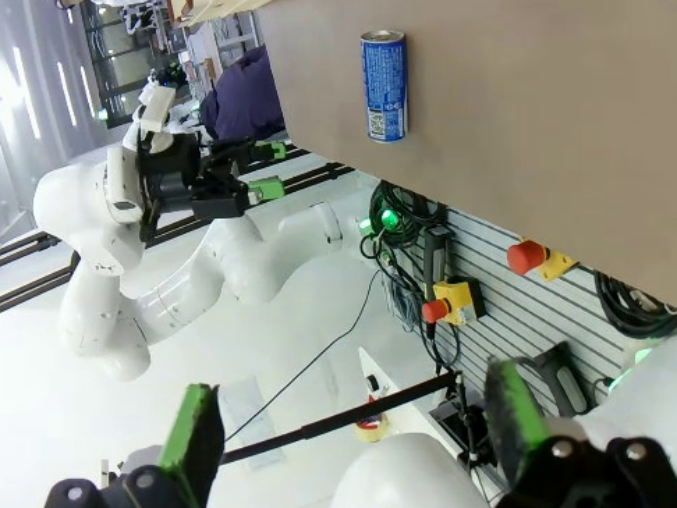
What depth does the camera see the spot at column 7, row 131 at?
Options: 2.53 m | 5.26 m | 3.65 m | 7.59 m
3.65 m
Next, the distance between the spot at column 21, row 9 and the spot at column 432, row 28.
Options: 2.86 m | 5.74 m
5.74 m
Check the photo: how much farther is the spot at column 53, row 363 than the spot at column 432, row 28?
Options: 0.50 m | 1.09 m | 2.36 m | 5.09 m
1.09 m
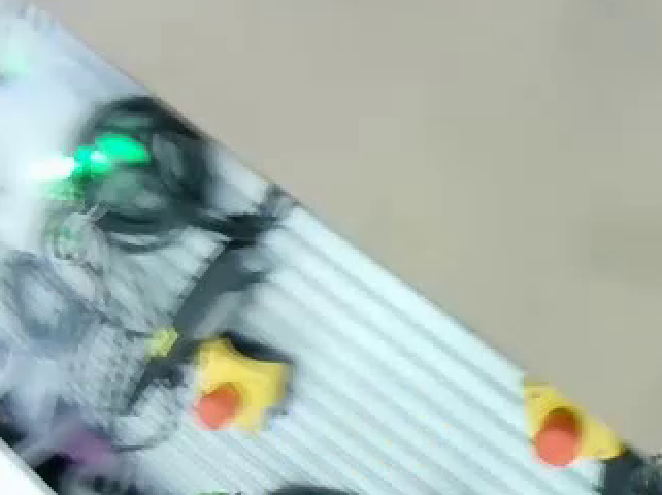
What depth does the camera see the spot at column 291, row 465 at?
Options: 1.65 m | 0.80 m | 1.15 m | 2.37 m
0.80 m
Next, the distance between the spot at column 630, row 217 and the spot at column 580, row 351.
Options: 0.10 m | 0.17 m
0.10 m
